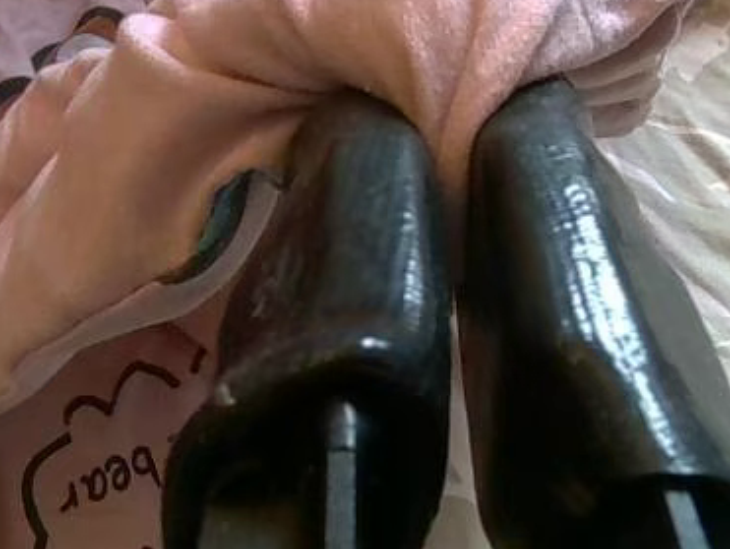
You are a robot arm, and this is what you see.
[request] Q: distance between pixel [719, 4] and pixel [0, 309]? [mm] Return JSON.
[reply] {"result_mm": 468}
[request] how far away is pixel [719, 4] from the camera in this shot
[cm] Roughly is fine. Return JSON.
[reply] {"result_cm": 49}
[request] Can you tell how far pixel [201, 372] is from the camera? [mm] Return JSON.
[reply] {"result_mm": 333}
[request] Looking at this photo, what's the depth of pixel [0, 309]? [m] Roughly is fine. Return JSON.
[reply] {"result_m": 0.21}
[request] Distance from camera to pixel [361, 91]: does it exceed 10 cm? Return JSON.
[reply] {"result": false}
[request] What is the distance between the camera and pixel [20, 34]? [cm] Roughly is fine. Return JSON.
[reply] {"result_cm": 51}
